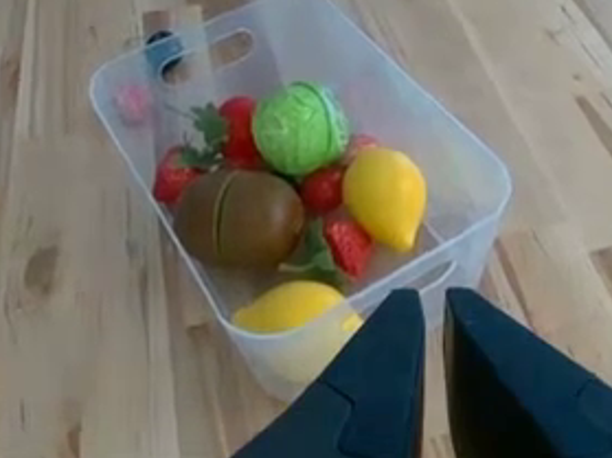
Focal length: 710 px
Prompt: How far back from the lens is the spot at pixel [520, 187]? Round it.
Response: ~41 centimetres

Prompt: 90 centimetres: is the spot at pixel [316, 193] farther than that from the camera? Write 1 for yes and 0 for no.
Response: 0

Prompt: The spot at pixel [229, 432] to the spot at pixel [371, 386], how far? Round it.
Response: ~28 centimetres

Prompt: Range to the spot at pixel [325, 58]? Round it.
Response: ~42 centimetres

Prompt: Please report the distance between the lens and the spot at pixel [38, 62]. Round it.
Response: ~52 centimetres

